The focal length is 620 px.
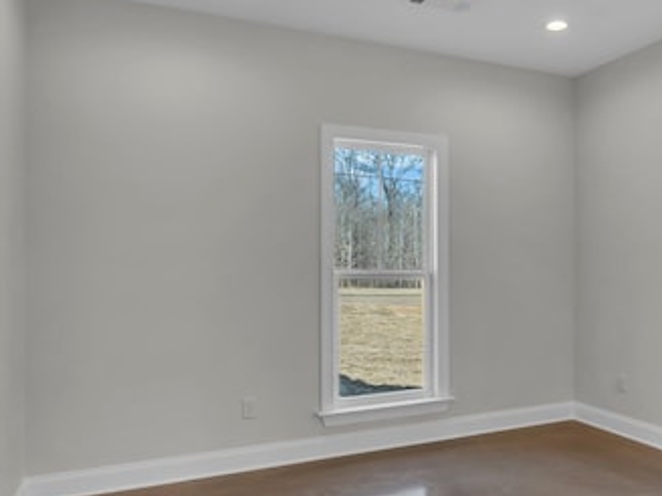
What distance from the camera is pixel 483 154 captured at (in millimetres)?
4550

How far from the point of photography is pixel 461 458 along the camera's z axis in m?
3.93

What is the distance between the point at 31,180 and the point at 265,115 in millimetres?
1329

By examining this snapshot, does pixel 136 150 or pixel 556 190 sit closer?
pixel 136 150

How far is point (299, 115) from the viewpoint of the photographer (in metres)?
4.14

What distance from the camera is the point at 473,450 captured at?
161 inches

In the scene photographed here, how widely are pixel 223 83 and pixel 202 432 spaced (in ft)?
6.94

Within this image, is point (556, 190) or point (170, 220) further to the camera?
point (556, 190)

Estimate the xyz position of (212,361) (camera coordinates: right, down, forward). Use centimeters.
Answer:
(-68, 69, 392)

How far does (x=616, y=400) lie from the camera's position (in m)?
4.32

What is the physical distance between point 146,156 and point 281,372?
1.52 metres

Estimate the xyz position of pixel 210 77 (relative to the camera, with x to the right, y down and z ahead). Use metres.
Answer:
(-0.70, -1.03, 3.97)

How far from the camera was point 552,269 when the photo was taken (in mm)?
4717

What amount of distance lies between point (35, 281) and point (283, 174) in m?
1.49

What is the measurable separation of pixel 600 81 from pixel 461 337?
2255 mm

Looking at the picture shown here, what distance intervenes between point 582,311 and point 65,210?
143 inches

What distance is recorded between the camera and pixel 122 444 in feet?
12.4

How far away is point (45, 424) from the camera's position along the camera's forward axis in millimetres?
3672

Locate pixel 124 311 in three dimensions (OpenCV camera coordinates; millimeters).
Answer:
(-1141, 363, 3804)

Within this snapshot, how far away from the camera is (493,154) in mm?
4575
